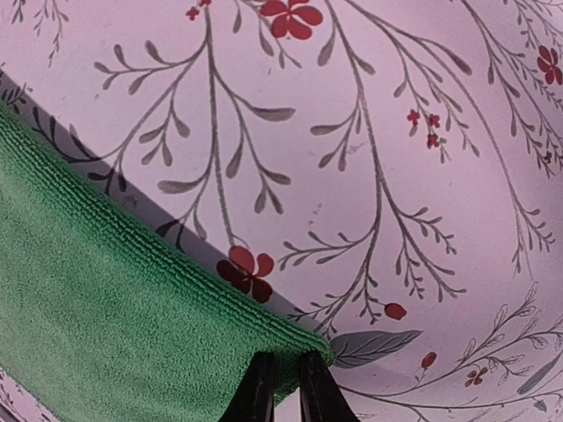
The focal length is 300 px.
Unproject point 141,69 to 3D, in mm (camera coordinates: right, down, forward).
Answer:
(-41, -40, 74)

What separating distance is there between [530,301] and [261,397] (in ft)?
0.353

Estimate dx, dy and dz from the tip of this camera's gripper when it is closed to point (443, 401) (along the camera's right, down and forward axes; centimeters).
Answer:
(7.0, 3.3, 0.8)

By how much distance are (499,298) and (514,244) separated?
0.84 inches

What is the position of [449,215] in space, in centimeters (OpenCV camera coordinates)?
(5.0, 0.2, 8.1)

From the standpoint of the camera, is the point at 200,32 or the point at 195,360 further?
the point at 195,360

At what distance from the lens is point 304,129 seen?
7.7cm

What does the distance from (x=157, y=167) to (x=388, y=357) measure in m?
0.100

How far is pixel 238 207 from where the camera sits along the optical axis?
0.272ft

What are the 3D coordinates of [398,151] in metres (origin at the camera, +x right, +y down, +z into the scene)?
(0.032, -0.016, 0.077)

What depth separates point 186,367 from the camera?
0.094m

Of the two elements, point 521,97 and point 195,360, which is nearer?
point 521,97

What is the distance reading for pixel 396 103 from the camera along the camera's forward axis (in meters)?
0.074

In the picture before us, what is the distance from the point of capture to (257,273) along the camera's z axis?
0.088m

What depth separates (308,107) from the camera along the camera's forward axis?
76 millimetres

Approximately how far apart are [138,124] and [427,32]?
0.288ft

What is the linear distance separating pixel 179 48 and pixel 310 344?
98 millimetres

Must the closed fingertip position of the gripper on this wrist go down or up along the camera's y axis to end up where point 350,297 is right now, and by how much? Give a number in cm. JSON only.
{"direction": "up", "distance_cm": 2.5}

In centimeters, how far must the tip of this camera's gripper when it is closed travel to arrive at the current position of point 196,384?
3.6

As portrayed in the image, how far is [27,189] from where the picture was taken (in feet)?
0.261

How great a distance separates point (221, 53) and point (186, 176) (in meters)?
0.036

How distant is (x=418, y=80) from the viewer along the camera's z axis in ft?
0.236

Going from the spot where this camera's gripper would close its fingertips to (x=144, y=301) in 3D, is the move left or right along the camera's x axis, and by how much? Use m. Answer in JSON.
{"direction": "left", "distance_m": 0.047}

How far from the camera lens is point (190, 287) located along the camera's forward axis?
87 millimetres
